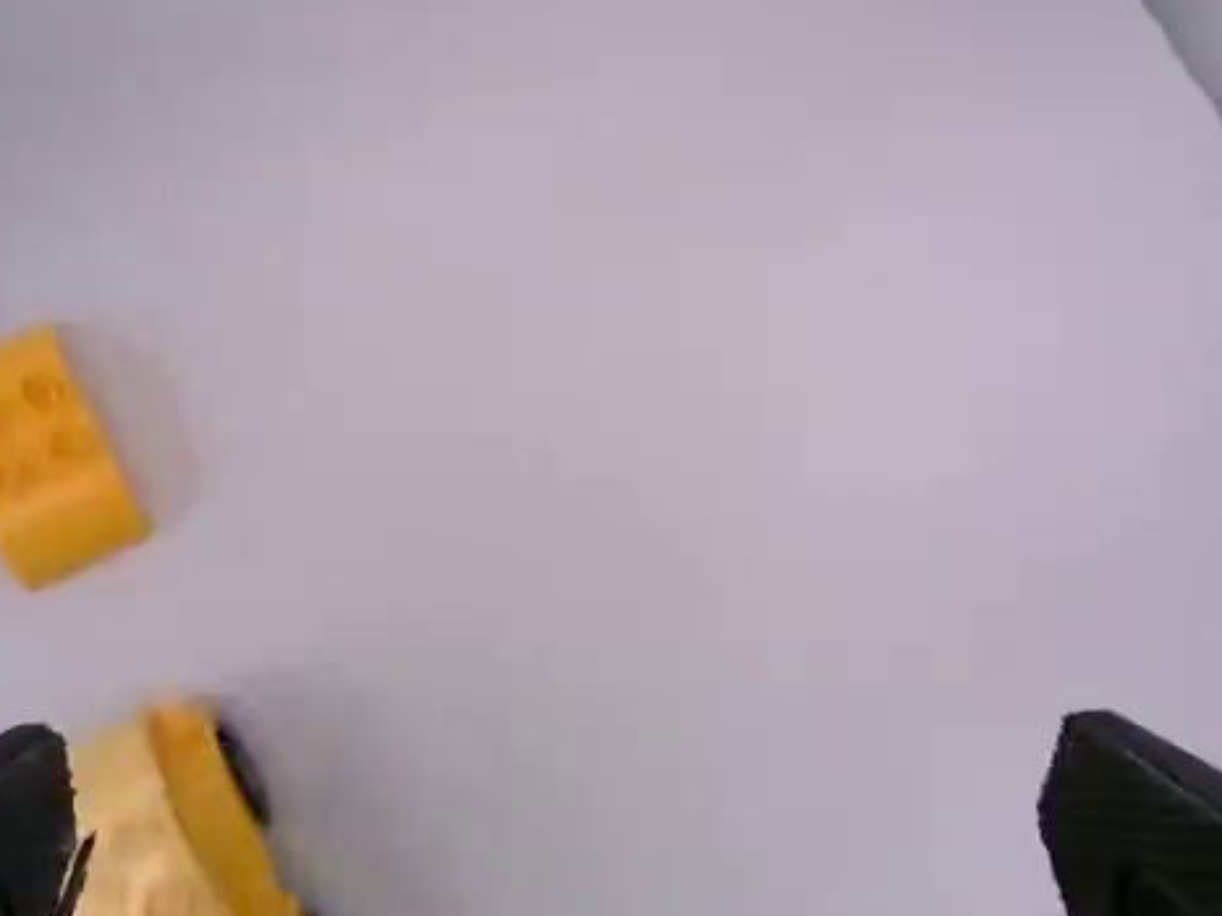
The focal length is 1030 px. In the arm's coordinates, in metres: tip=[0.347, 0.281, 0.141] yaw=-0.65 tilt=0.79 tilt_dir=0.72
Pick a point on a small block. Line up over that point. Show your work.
Small block: at (40, 454)
Going straight down, the gripper lands at: (428, 751)
Gap right in the picture ≈ -0.095 m
Gap up in the picture ≈ 0.067 m
Picture right, in the arm's axes = (cos(yaw), sin(yaw)) = (cos(-0.65), sin(-0.65)) = (0.796, -0.605)
Picture up, in the arm's axes = (-sin(yaw), cos(yaw)) = (0.605, 0.796)
Move = gap right × picture right + gap up × picture up = -0.095 × (0.796, -0.605) + 0.067 × (0.605, 0.796) = (-0.035, 0.111) m
Goal = tip + move = (0.347, 0.281) + (-0.035, 0.111) = (0.312, 0.392) m
Distance to move = √((-0.035)² + 0.111²) = 0.116 m
Lined up already (within 0.02 m)? 0.116 ≥ 0.02, so no
